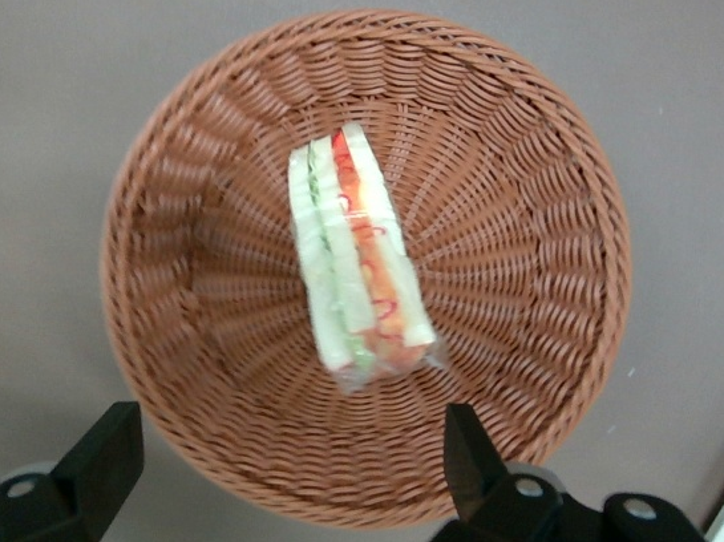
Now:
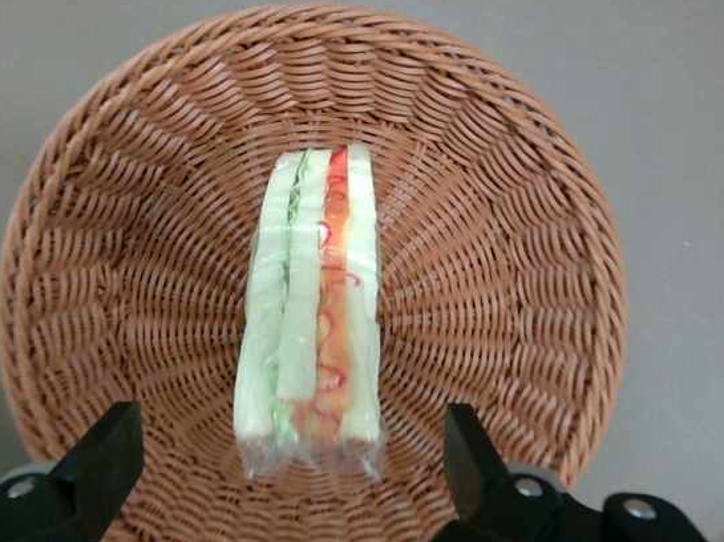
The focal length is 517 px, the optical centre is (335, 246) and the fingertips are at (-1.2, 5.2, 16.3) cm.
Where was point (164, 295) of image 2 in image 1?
[235, 299]
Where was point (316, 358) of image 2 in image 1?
[369, 297]
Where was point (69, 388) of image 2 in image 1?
[187, 393]
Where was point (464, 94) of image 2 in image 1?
[422, 53]
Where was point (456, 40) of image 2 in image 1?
[400, 12]
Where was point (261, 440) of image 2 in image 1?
[348, 367]
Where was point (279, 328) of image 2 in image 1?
[334, 284]
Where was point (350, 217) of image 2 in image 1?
[361, 183]
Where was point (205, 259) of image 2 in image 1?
[258, 258]
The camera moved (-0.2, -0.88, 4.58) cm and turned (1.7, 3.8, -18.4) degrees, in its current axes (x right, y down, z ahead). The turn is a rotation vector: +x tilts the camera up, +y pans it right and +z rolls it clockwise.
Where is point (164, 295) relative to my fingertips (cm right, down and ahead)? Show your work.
In image 1: (235, 299)
Lens distortion: small
With the camera's turn undone = (235, 299) rotated by (-1.7, -3.8, 18.4) degrees = (185, 275)
Shift in x = 185 - 164 = 21 px
Pixels from centre = 185 - 335 = -150 px
Depth = (focal length × move right - pixels from centre × move ahead) / shift = (517 × (-0.2) - (-150) × 4.58) / 21 = (-103.4 - (-687)) / 21 = 583.6 / 21 = 27.8 cm
Right of the camera = (x - centre x) × depth / focal length = (164 - 335) × 27.8 / 517 = -9.2 cm
Down from the camera = (y - centre y) × depth / focal length = (295 - 246) × 27.8 / 517 = 2.6 cm
From the fingertips = (right, down, depth) - fingertips = (-9.2, 2.6, 27.8) - (-1.2, 5.2, 16.3) = (-8.0, -2.6, 11.5) cm
Between the fingers? no
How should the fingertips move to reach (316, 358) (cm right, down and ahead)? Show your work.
In image 1: (369, 297)
Lens distortion: small
With the camera's turn undone = (369, 297) rotated by (-1.7, -3.8, 18.4) degrees = (315, 315)
Shift in y = 315 - 358 = -43 px
Pixels from centre = 315 - 246 = 69 px
Depth = (focal length × move down - pixels from centre × move ahead) / shift = (517 × (-0.88) - 69 × 4.58) / (-43) = (-454.96 - 316.02) / (-43) = -770.98 / (-43) = 17.9 cm
Right of the camera = (x - centre x) × depth / focal length = (316 - 335) × 17.9 / 517 = -0.7 cm
Down from the camera = (y - centre y) × depth / focal length = (358 - 246) × 17.9 / 517 = 3.9 cm
From the fingertips = (right, down, depth) - fingertips = (-0.7, 3.9, 17.9) - (-1.2, 5.2, 16.3) = (0.5, -1.3, 1.6) cm
Between the fingers? no
